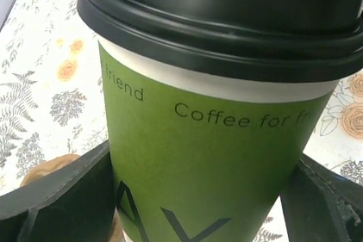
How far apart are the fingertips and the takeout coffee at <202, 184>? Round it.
2 inches
